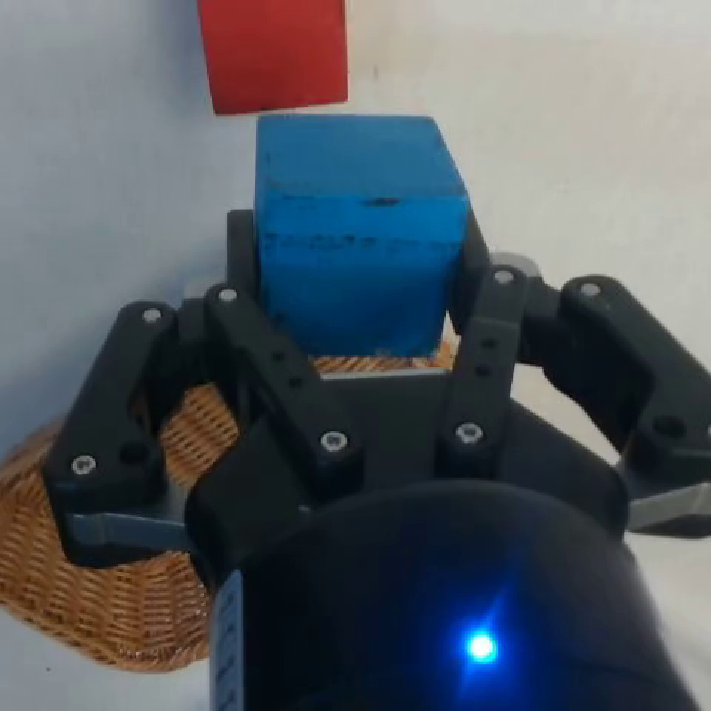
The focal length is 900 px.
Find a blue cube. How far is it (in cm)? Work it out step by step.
Pixel: (360, 211)
Endpoints: (257, 233), (462, 237)
Size in the image = sqrt((462 - 257)^2 + (237 - 233)^2) = 205 px
Physical size ≈ 4.3 cm
Depth = focal length * physical size / size in the image = 900 * 4.3 / 205 = 18.9 cm
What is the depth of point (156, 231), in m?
0.42
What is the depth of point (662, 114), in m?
0.38
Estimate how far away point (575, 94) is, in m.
0.37
